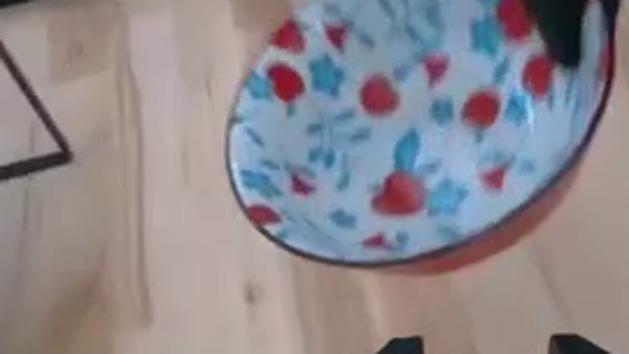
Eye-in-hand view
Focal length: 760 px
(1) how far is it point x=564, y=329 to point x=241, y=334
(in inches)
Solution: around 6.3 inches
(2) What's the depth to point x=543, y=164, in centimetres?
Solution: around 22.3 centimetres
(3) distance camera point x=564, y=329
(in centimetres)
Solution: around 34.3 centimetres
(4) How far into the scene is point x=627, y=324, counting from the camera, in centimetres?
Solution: around 33.7 centimetres
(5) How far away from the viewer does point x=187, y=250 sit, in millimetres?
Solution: around 427 millimetres
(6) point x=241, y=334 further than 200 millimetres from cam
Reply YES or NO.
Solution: YES
